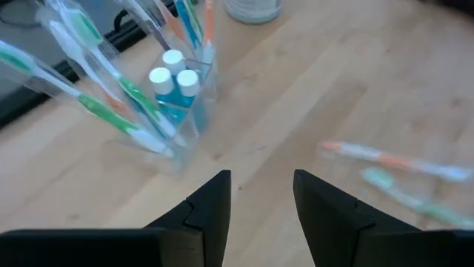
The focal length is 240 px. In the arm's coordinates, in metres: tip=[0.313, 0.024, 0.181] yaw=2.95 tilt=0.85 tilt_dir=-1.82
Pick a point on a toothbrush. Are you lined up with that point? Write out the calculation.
Toothbrush: at (22, 61)
Where the gripper would land if it went straight down: (238, 230)
Error right in the picture ~ -0.162 m
Error up in the picture ~ 0.091 m
Picture right, in the arm's axes = (cos(yaw), sin(yaw)) = (cos(2.95), sin(2.95)) = (-0.982, 0.190)
Picture up, in the arm's axes = (-sin(yaw), cos(yaw)) = (-0.190, -0.982)
Move = error right * picture right + error up * picture up = -0.162 * (-0.982, 0.190) + 0.091 * (-0.190, -0.982) = (0.142, -0.120) m
Target = tip + move = (0.313, 0.024) + (0.142, -0.120) = (0.455, -0.096) m
Distance to move = sqrt(0.142**2 + (-0.120)**2) = 0.186 m
Lined up (within 0.02 m)? 0.186 >= 0.02, so no
